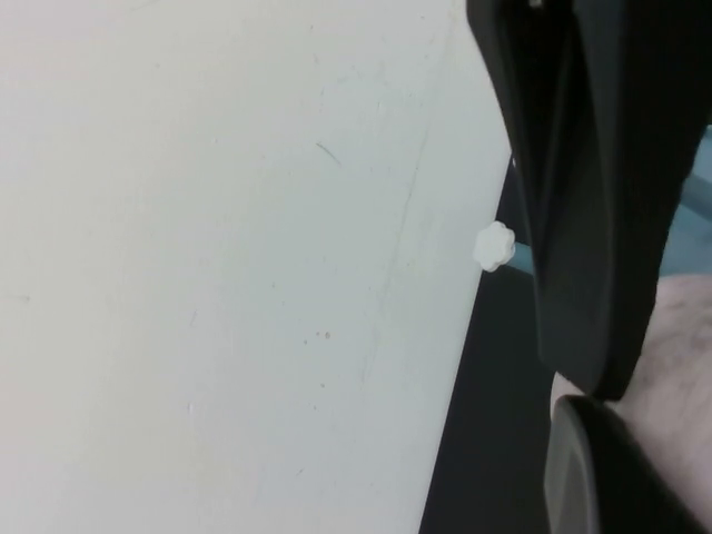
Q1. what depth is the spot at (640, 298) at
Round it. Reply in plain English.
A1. Roughly 10 cm from the viewpoint.

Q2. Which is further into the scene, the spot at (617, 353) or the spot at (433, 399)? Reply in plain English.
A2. The spot at (433, 399) lies farther out.

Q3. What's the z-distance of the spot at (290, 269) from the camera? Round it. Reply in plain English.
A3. 54 cm, roughly.

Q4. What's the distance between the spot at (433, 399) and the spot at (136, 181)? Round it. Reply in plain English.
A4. It's about 33 cm.

